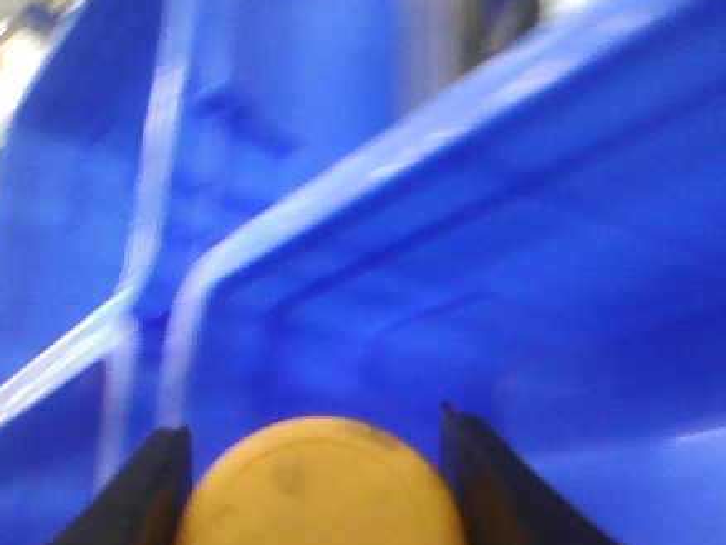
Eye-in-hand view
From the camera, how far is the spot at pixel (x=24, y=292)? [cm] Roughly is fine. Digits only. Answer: 74
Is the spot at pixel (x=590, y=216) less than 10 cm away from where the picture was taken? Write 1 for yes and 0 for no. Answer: 0
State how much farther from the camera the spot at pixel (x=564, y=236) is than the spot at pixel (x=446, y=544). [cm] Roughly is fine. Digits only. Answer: 16
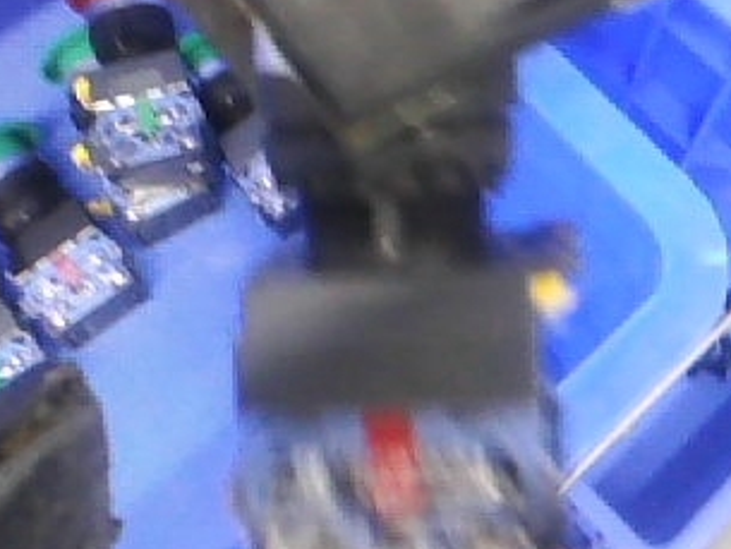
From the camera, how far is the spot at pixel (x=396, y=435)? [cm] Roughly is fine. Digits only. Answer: 14
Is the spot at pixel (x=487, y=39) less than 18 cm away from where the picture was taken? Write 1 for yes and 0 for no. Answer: 1
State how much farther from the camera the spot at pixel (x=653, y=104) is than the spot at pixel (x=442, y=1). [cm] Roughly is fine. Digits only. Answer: 25
